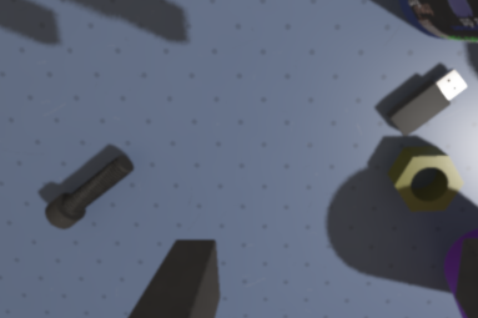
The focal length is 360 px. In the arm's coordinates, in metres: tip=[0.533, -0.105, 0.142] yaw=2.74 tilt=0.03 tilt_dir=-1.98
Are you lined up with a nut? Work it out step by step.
Nut: pixel (436, 188)
Where the gripper would land: (309, 123)
Gap right in the image ≈ 0.071 m
Gap up in the image ≈ -0.037 m
Image right, in the arm's axes = (cos(yaw), sin(yaw)) = (cos(2.74), sin(2.74)) = (-0.920, 0.391)
Image up, in the arm's axes = (-sin(yaw), cos(yaw)) = (-0.391, -0.920)
Move = gap right × image right + gap up × image up = 0.071 × (-0.920, 0.391) + (-0.037) × (-0.391, -0.920) = (-0.051, 0.062) m
Target = tip + move = (0.533, -0.105) + (-0.051, 0.062) = (0.482, -0.043) m
Length of the move = √((-0.051)² + 0.062²) = 0.080 m
Lined up (within 0.02 m)? 0.080 ≥ 0.02, so no
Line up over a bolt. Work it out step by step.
Bolt: pixel (76, 202)
Where the gripper would land: (309, 123)
Gap right in the image ≈ -0.132 m
Gap up in the image ≈ -0.041 m
Image right, in the arm's axes = (cos(yaw), sin(yaw)) = (cos(2.74), sin(2.74)) = (-0.920, 0.391)
Image up, in the arm's axes = (-sin(yaw), cos(yaw)) = (-0.391, -0.920)
Move = gap right × image right + gap up × image up = -0.132 × (-0.920, 0.391) + (-0.041) × (-0.391, -0.920) = (0.137, -0.014) m
Target = tip + move = (0.533, -0.105) + (0.137, -0.014) = (0.670, -0.119) m
Length of the move = √(0.137² + (-0.014)²) = 0.138 m
Lined up before moving (within 0.02 m)? 0.138 ≥ 0.02, so no
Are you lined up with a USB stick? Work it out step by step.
USB stick: pixel (426, 102)
Where the gripper would land: (309, 123)
Gap right in the image ≈ 0.061 m
Gap up in the image ≈ 0.014 m
Image right, in the arm's axes = (cos(yaw), sin(yaw)) = (cos(2.74), sin(2.74)) = (-0.920, 0.391)
Image up, in the arm's axes = (-sin(yaw), cos(yaw)) = (-0.391, -0.920)
Move = gap right × image right + gap up × image up = 0.061 × (-0.920, 0.391) + 0.014 × (-0.391, -0.920) = (-0.062, 0.011) m
Target = tip + move = (0.533, -0.105) + (-0.062, 0.011) = (0.471, -0.094) m
Length of the move = √((-0.062)² + 0.011²) = 0.063 m
Lined up (within 0.02 m)? 0.063 ≥ 0.02, so no
